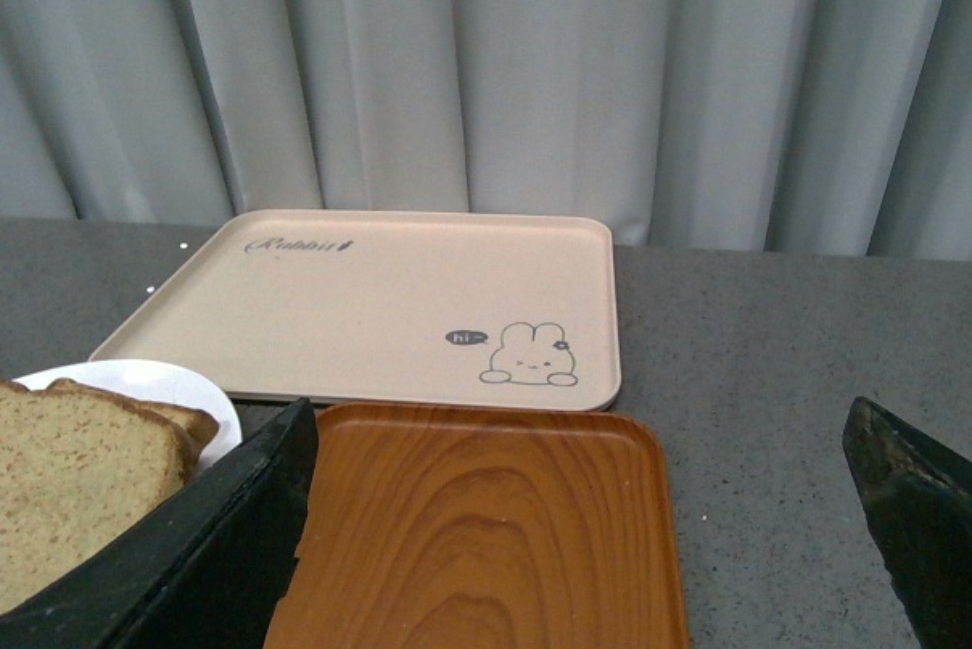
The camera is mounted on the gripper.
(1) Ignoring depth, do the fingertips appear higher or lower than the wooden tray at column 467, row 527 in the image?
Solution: Higher
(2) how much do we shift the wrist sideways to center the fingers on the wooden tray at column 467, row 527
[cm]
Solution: Left 3.5 centimeters
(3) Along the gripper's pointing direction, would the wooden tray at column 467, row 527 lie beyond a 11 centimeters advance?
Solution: Yep
